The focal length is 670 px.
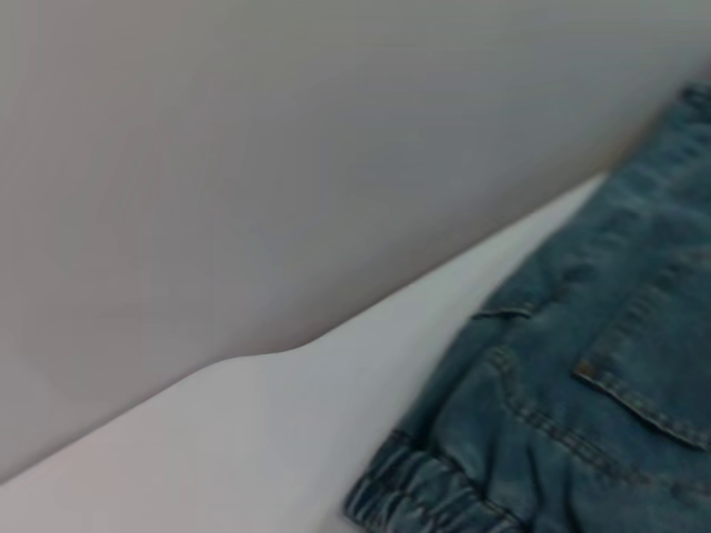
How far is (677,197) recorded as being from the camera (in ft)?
1.411

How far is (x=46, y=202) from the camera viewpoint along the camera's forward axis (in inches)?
10.30

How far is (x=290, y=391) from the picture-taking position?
1.166 feet

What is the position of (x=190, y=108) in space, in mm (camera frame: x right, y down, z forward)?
(-63, -65, 273)

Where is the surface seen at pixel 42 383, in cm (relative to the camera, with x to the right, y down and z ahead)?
(-13.8, 5.2, 31.0)

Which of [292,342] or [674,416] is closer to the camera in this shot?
[674,416]

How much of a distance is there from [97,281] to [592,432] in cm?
23.1

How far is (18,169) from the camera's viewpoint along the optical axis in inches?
9.81

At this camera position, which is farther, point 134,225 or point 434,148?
point 434,148

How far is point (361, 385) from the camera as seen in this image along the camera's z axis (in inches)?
13.89

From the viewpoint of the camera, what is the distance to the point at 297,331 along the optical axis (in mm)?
389

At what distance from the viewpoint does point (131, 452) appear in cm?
33.9

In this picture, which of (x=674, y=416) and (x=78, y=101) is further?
(x=674, y=416)

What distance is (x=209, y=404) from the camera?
35.4 cm

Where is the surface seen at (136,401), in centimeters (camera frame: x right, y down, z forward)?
(-10.9, 6.8, 35.1)

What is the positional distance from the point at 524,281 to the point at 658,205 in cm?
11.8

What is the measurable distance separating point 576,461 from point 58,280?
23.5cm

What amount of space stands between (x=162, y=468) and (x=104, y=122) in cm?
16.9

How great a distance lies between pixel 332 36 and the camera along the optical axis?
11.50 inches

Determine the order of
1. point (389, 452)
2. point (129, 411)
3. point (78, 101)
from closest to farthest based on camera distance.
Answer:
point (78, 101) < point (389, 452) < point (129, 411)

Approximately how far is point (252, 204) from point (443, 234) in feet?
0.475

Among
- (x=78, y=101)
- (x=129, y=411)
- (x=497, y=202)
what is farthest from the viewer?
(x=497, y=202)

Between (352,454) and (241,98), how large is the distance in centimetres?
17.2
